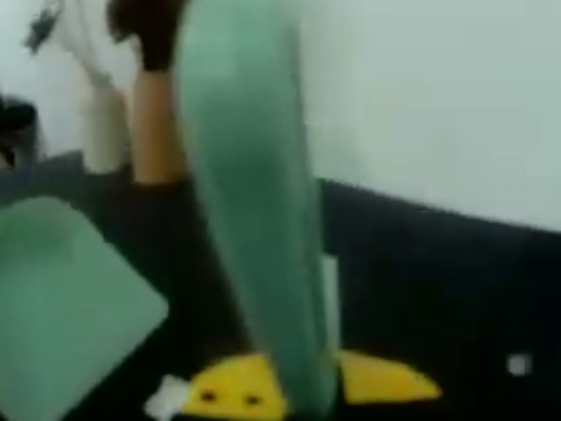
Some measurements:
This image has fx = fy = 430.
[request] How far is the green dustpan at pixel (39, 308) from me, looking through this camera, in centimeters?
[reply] 23.7 centimeters.
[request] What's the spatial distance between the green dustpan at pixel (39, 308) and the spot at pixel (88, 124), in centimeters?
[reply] 38.2 centimeters.
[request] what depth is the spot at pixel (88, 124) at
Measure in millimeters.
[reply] 551 millimeters.
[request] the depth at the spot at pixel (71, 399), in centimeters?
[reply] 21.3 centimeters.
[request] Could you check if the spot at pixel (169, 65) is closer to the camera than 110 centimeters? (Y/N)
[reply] Y.
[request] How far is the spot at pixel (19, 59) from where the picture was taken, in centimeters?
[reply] 117.1 centimeters.
